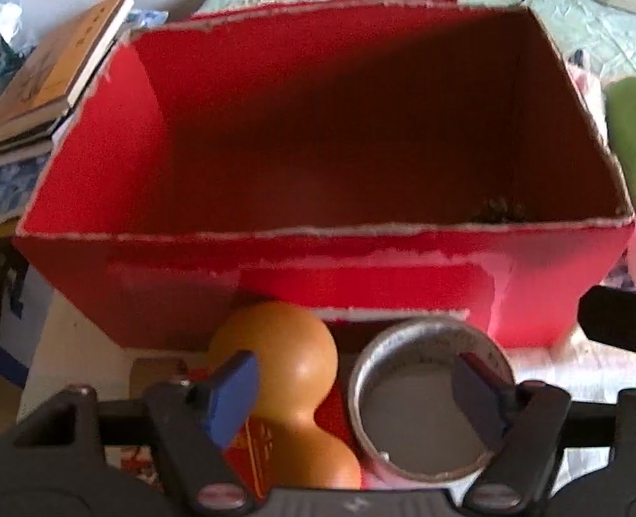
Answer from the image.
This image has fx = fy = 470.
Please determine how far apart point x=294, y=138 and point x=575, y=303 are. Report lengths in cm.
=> About 26.1 cm
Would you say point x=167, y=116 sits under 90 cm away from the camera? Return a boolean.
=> True
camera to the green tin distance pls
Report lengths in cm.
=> No green tin in this image
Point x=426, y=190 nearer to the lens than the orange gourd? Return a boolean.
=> False
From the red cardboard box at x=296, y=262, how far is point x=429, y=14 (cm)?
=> About 20.3 cm
